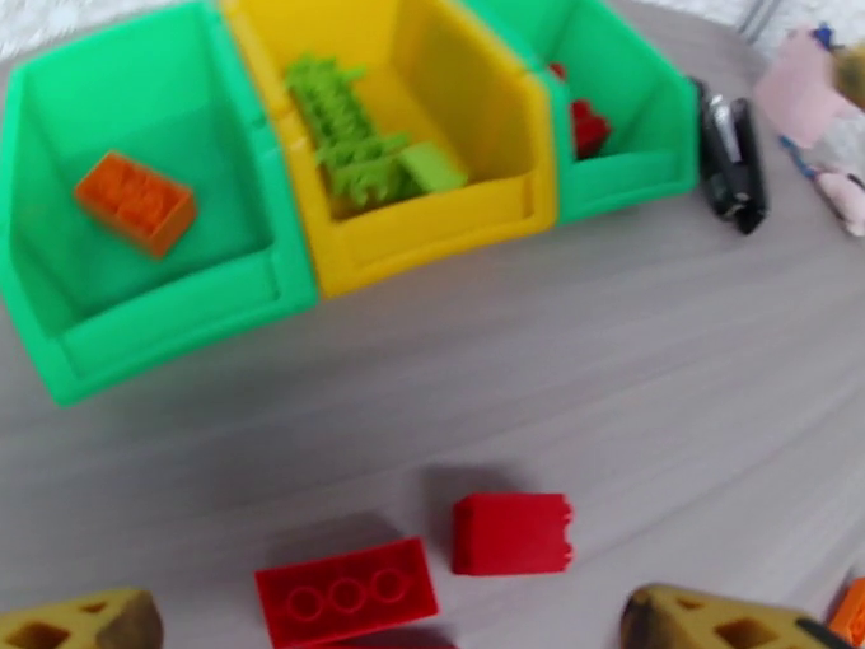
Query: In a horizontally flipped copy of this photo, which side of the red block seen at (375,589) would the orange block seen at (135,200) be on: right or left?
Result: Right.
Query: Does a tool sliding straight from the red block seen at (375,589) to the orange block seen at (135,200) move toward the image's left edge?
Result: Yes.
